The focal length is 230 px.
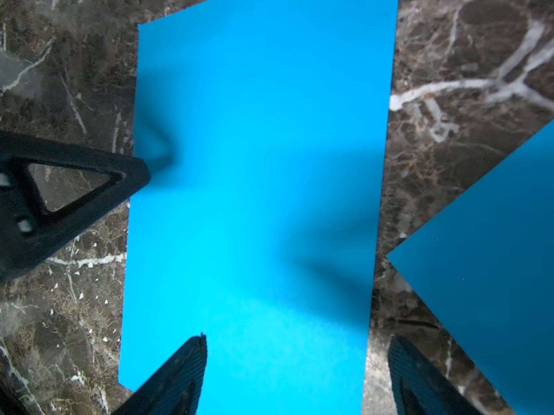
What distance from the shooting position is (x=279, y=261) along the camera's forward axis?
143 millimetres

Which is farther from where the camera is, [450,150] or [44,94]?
[44,94]

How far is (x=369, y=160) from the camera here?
11.9 cm

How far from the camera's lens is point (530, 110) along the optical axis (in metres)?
0.089

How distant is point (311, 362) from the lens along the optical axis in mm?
132

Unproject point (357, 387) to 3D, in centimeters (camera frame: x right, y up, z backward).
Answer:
(4.3, -9.0, -12.0)

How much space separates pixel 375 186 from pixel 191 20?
17.8 cm

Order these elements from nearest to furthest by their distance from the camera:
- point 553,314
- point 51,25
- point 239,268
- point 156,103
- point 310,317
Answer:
1. point 553,314
2. point 310,317
3. point 239,268
4. point 156,103
5. point 51,25

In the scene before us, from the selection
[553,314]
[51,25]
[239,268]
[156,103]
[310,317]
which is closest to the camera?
[553,314]

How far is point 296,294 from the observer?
0.137 m

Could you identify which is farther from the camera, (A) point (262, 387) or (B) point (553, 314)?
(A) point (262, 387)

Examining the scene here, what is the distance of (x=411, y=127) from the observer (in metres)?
0.110

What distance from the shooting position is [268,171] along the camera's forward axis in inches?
5.80

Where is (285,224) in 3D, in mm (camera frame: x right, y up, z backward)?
(6, -10, -141)

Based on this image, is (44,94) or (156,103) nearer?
(156,103)

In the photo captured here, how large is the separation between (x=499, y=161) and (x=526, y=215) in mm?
23

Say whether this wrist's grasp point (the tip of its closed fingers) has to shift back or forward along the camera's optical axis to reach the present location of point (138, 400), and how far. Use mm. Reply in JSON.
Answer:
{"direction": "back", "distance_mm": 29}

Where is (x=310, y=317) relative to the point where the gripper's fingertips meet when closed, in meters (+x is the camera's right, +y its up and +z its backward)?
(0.012, -0.007, -0.039)

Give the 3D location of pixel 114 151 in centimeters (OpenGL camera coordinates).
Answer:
(-15.2, 4.9, -23.3)

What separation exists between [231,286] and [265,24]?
0.160 metres

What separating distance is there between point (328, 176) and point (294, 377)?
112 mm

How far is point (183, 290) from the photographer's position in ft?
0.595

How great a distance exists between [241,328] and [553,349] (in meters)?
0.154

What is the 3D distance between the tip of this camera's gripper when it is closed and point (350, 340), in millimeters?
45

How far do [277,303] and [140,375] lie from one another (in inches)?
6.09

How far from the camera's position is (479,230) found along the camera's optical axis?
0.096 meters

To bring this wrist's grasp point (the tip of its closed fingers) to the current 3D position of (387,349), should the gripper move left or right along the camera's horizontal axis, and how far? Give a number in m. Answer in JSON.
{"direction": "right", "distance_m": 0.049}
